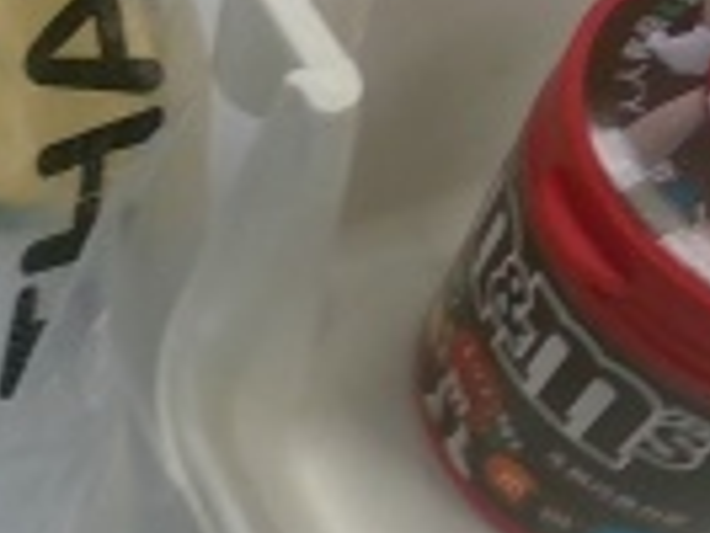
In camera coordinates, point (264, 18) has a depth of 137 millimeters.
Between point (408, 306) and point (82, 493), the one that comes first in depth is point (82, 493).
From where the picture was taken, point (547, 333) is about 155 millimeters away.
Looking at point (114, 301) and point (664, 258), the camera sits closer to point (664, 258).
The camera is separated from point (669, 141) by 142 millimeters.
